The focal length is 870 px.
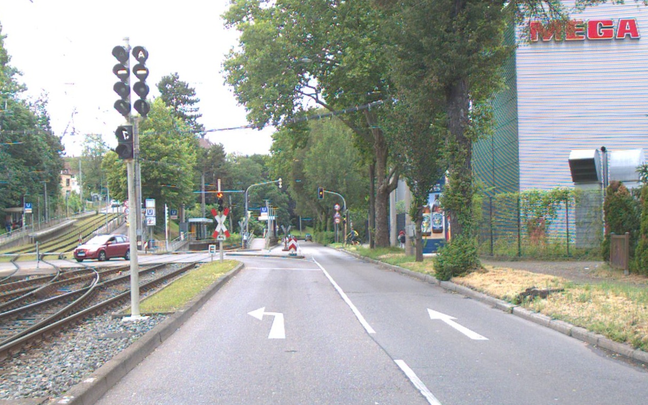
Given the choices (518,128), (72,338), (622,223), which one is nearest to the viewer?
(72,338)

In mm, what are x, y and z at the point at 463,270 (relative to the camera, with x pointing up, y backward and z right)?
(-1809, -24437, 3916)

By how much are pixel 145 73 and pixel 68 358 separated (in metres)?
5.56

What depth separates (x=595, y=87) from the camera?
4559cm

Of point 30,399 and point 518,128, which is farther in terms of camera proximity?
point 518,128

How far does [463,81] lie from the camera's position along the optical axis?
82.8 feet

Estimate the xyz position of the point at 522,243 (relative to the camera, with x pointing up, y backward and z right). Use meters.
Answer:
(-1.67, -37.29, 8.43)

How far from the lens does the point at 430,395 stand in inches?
321

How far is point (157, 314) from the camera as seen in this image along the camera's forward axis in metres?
14.9

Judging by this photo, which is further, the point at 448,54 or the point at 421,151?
the point at 421,151

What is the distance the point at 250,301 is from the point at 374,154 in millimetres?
33712

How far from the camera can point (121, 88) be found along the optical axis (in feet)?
46.9

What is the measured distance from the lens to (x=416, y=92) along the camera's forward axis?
2624 cm

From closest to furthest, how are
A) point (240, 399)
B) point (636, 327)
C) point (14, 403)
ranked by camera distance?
point (14, 403)
point (240, 399)
point (636, 327)

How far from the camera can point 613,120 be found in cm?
4555

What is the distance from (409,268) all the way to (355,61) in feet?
48.4

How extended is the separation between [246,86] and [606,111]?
1881 cm

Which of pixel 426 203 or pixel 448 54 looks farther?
pixel 426 203

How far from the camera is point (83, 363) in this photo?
31.8ft

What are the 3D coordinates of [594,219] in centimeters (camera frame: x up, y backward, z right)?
(-66, -3580, 1102)

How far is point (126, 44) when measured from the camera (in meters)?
14.6

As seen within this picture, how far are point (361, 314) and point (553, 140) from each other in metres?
31.5

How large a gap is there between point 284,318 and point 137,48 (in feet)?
16.8
